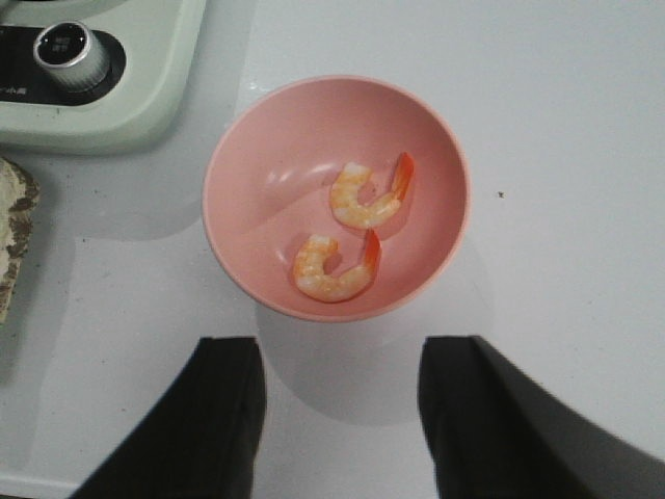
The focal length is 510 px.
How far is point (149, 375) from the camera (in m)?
0.292
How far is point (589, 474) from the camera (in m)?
0.068
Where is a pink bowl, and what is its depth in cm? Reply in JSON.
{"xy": [275, 165], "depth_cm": 29.9}
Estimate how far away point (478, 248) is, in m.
0.304
